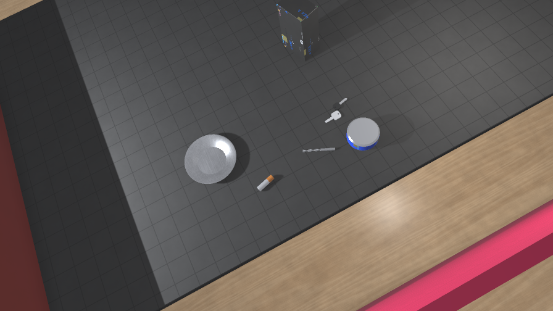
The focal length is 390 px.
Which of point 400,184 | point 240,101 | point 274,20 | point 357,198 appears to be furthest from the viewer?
point 400,184

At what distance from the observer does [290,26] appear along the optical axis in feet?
3.513

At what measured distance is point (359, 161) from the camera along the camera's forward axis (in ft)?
3.370

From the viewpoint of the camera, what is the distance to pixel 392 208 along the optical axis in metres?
1.608

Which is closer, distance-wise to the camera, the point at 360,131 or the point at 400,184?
the point at 360,131

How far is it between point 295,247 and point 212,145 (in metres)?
0.701

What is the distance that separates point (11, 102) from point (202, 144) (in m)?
0.679

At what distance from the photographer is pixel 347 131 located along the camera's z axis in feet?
3.371

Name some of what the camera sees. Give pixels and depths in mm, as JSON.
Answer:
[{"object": "can", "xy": [363, 134], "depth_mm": 1017}, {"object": "plate", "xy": [210, 158], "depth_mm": 1081}, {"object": "battery", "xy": [265, 182], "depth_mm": 1023}]

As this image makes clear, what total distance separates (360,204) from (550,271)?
2.392 feet

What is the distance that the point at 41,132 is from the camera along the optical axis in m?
1.190

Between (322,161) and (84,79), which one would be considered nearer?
(322,161)

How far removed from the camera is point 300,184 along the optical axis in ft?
3.359

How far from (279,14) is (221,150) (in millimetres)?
409

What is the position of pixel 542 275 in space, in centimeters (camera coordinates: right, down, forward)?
(99.3, 44.8, 144.7)

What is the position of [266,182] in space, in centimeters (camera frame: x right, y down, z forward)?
(-2.7, 7.1, 102.4)

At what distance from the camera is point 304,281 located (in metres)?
1.546

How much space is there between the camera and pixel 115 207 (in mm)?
1067
